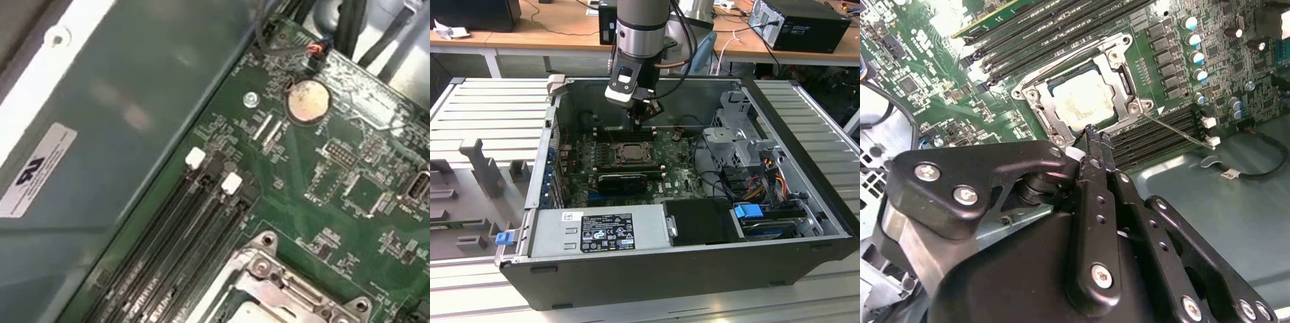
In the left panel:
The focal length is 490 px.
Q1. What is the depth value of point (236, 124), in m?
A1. Roughly 0.242 metres from the viewpoint.

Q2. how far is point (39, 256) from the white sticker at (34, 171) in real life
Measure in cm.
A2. Around 5.4 centimetres, point to point.

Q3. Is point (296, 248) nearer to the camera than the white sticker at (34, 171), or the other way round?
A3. The white sticker at (34, 171) is nearer.

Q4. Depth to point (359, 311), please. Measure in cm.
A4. I'd say 22.5 centimetres.

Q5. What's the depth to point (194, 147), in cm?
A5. 24.2 centimetres, roughly.

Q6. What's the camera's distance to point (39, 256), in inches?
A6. Its depth is about 6.9 inches.

